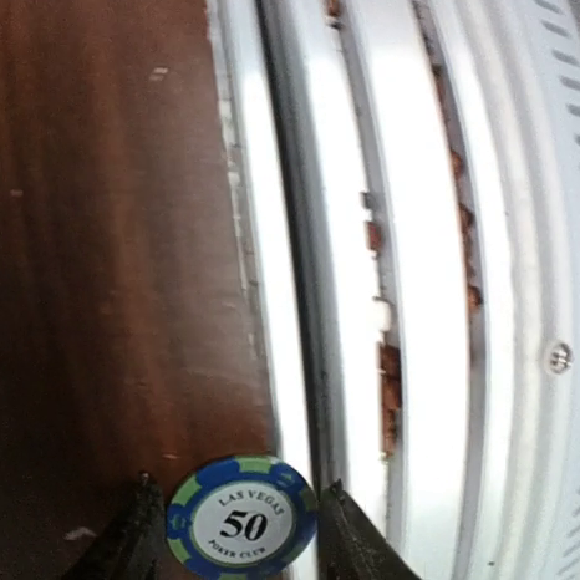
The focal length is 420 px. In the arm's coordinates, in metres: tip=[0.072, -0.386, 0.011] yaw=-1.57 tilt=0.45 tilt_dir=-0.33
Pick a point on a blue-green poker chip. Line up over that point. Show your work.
Blue-green poker chip: pixel (242, 518)
Where the gripper would land: (242, 507)
Offset right in the picture ≈ 0.000 m
Offset up in the picture ≈ -0.002 m
Picture right, in the arm's axes = (cos(yaw), sin(yaw)) = (cos(-1.57), sin(-1.57)) = (0.001, -1.000)
Picture up, in the arm's axes = (-sin(yaw), cos(yaw)) = (1.000, 0.001)
Move = offset right × picture right + offset up × picture up = 0.000 × (0.001, -1.000) + (-0.002) × (1.000, 0.001) = (-0.002, 0.000) m
Goal = tip + move = (0.072, -0.386) + (-0.002, 0.000) = (0.070, -0.386) m
Distance to move = √((-0.002)² + 0.000²) = 0.002 m
Already lined up (within 0.02 m)? 0.002 < 0.02, so yes
